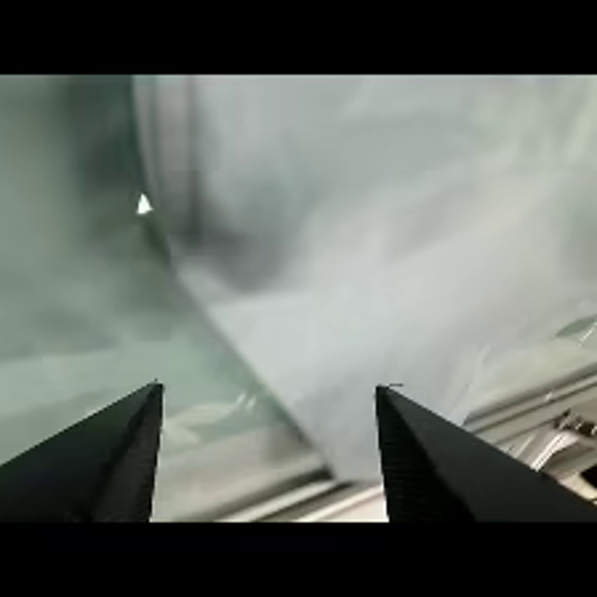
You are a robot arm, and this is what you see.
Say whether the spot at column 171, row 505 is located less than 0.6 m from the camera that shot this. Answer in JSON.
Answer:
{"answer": true}
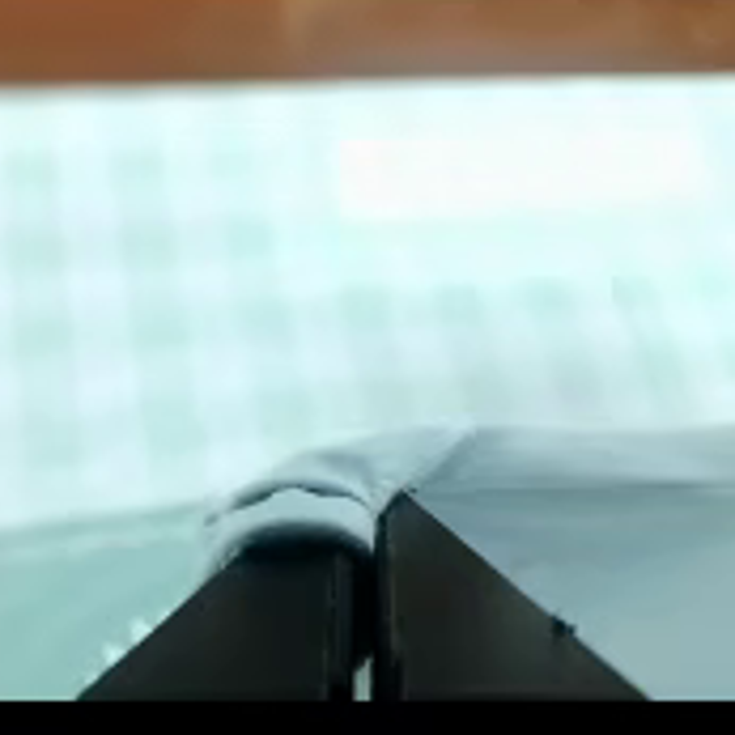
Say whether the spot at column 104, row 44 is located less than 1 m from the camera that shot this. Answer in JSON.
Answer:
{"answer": true}
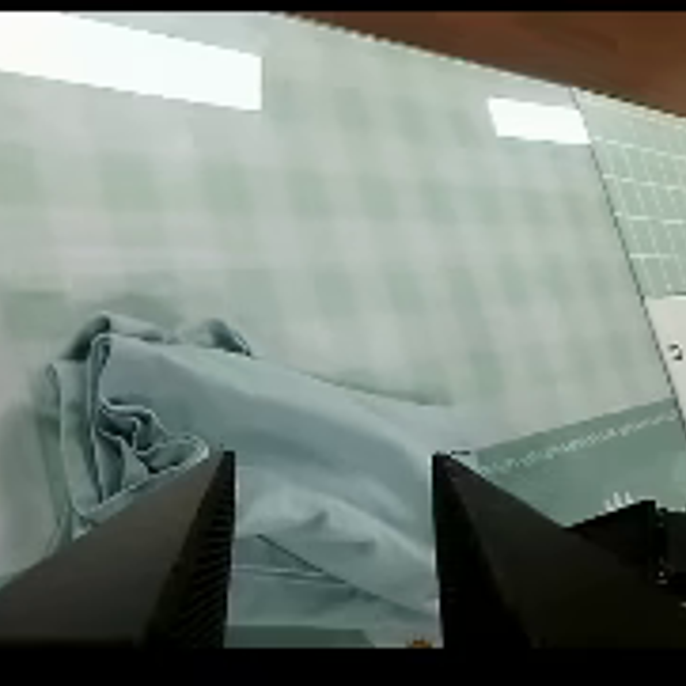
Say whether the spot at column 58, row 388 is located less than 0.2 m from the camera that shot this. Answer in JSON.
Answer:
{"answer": false}
